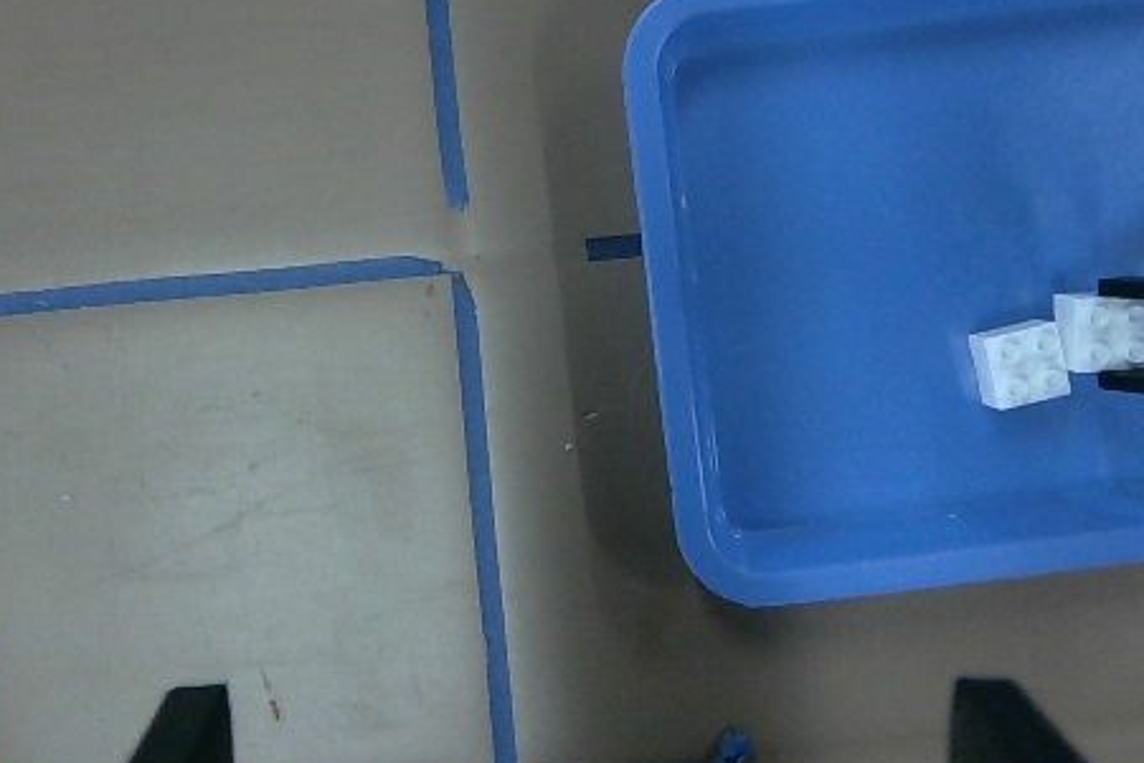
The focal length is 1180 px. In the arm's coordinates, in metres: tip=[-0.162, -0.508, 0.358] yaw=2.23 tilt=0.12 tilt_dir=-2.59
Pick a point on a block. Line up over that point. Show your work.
Block: at (1020, 356)
Where the gripper would land: (531, 403)
Error right in the picture ≈ 0.212 m
Error up in the picture ≈ 0.018 m
Picture right, in the arm's axes = (cos(yaw), sin(yaw)) = (cos(2.23), sin(2.23)) = (-0.612, 0.790)
Picture up, in the arm's axes = (-sin(yaw), cos(yaw)) = (-0.790, -0.612)
Move = error right * picture right + error up * picture up = 0.212 * (-0.612, 0.790) + 0.018 * (-0.790, -0.612) = (-0.144, 0.156) m
Goal = tip + move = (-0.162, -0.508) + (-0.144, 0.156) = (-0.306, -0.352) m
Distance to move = sqrt((-0.144)^2 + 0.156^2) = 0.212 m
Lined up before moving (within 0.02 m)? 0.212 >= 0.02, so no
